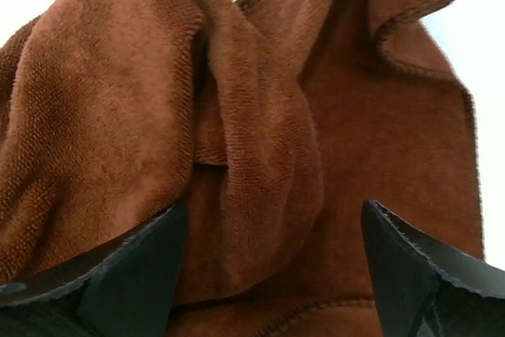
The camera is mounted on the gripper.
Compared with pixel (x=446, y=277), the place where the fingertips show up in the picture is higher.
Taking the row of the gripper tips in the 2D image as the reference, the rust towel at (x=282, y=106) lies above it.
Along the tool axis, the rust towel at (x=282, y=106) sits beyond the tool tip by 2.2 cm.
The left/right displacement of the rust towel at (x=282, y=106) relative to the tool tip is 0.3 cm to the right.
